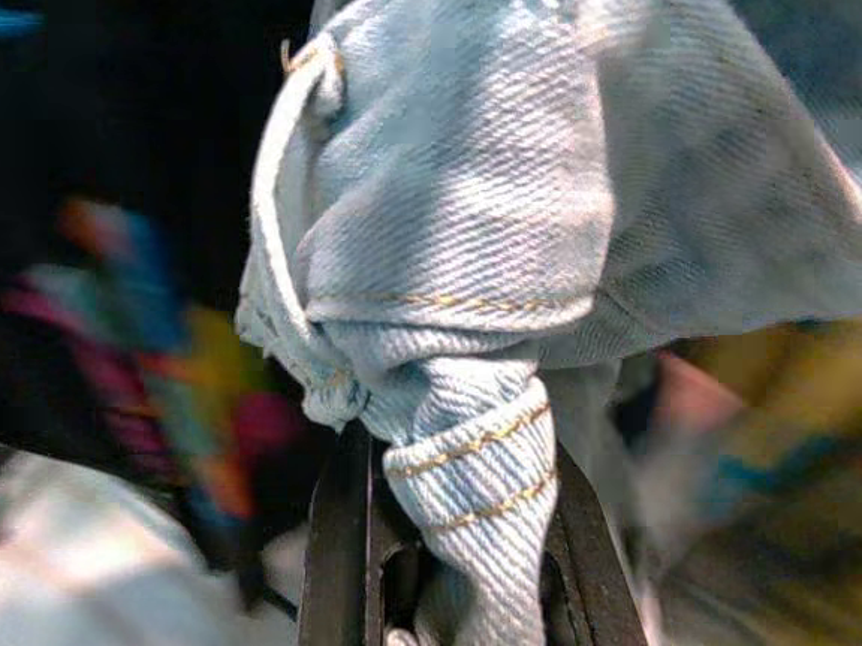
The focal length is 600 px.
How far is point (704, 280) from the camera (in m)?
0.086
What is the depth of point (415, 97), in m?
0.066
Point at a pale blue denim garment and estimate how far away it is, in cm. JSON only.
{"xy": [503, 228], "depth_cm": 6.1}
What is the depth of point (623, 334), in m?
0.102
